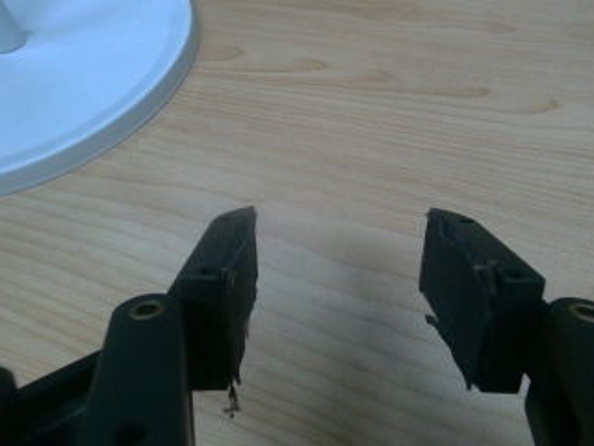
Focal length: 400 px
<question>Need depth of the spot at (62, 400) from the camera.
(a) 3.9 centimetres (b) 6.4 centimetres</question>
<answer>b</answer>
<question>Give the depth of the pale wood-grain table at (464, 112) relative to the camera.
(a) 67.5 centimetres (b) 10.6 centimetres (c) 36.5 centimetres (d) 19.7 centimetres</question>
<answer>d</answer>
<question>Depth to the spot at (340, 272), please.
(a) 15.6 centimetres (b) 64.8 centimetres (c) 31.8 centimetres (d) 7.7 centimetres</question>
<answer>a</answer>
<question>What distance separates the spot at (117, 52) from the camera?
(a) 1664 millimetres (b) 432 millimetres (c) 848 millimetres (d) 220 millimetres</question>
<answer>d</answer>
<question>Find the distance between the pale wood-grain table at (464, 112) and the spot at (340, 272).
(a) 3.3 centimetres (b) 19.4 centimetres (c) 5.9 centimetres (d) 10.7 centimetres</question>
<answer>d</answer>
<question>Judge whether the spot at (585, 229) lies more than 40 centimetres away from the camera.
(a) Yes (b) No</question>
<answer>b</answer>
